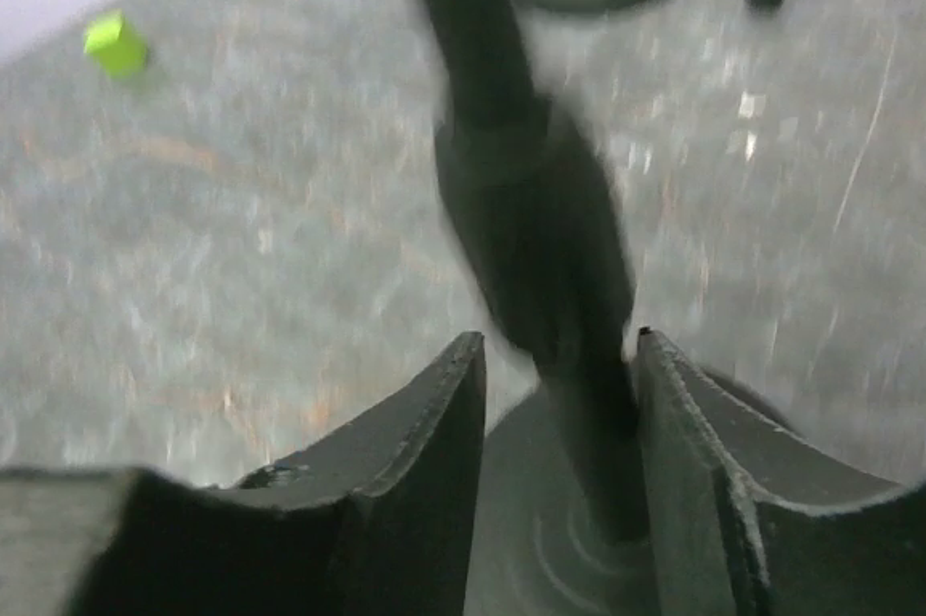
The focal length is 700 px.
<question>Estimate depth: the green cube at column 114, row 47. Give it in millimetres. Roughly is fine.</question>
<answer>446 millimeters</answer>
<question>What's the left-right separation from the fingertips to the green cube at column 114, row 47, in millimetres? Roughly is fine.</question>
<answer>293 millimeters left</answer>
